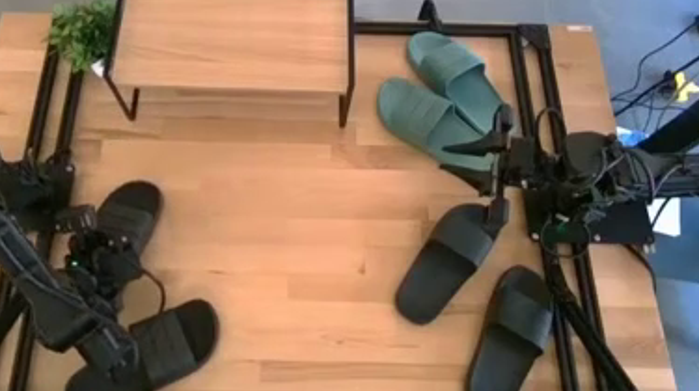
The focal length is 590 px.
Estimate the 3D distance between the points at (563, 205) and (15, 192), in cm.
84.2
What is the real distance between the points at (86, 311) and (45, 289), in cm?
5.7
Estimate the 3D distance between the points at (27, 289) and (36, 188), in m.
0.247
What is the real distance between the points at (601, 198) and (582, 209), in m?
0.032
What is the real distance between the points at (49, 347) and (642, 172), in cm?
82.5
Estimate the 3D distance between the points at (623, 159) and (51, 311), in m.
0.793
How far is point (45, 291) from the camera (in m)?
0.700
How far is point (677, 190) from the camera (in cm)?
91.8
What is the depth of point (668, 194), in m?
0.927
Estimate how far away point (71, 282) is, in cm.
73.8
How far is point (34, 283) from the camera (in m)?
0.692
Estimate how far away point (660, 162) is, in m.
0.859
